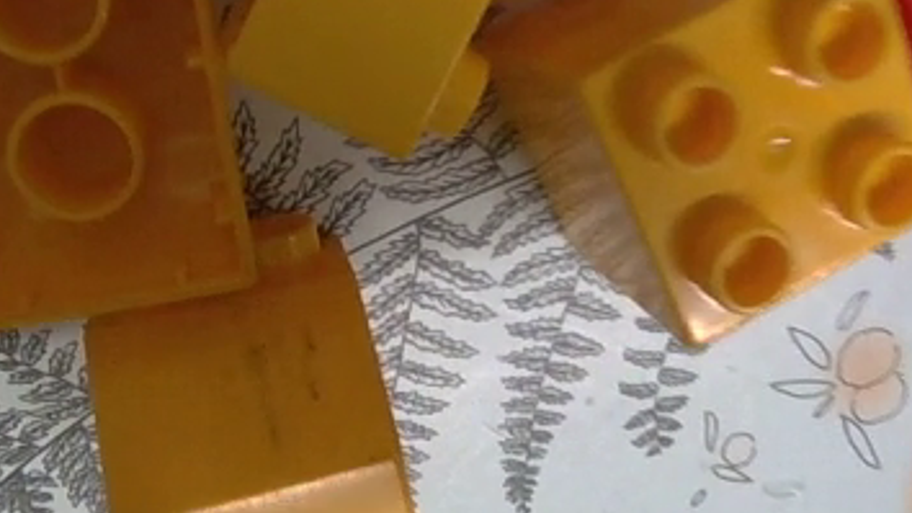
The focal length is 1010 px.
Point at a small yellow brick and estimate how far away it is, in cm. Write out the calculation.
Pixel: (251, 434)
Opposite edges: (101, 449), (380, 376)
Size in the image = sqrt((380 - 101)^2 + (449 - 376)^2) = 288 px
Real size ≈ 3.1 cm
Distance = focal length * real size / size in the image = 1010 * 3.1 / 288 = 10.9 cm
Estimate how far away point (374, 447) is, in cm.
10.8
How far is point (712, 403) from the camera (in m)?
0.153
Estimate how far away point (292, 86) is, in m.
0.092
